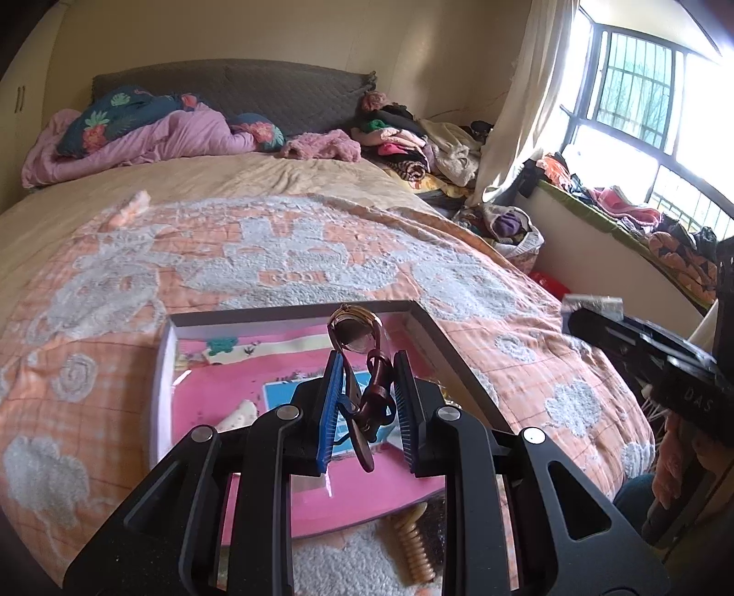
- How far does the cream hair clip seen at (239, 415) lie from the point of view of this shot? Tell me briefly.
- It's roughly 19.4 centimeters from the lens.
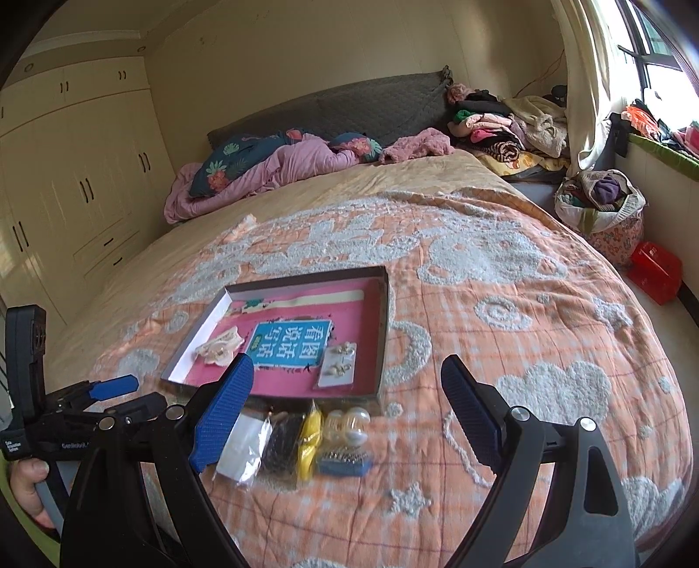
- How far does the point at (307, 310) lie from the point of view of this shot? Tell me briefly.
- It's roughly 41.2 centimeters from the lens.
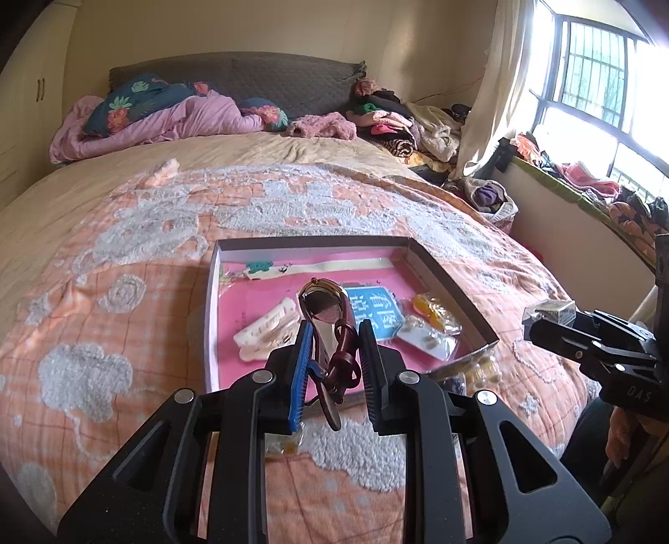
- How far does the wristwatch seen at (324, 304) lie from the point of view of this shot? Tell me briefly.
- It's roughly 14.5 centimeters from the lens.
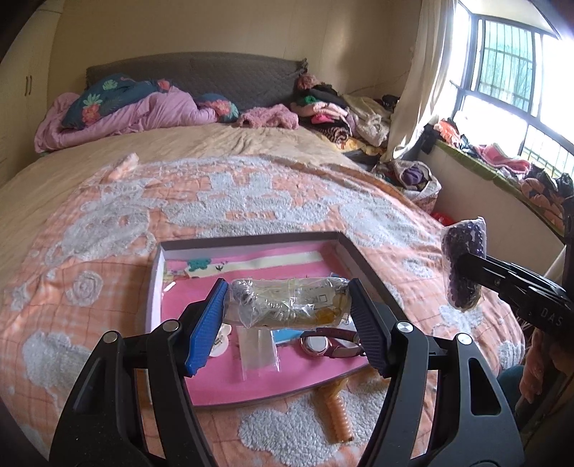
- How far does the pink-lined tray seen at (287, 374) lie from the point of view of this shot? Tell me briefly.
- It's roughly 20.1 centimeters from the lens.
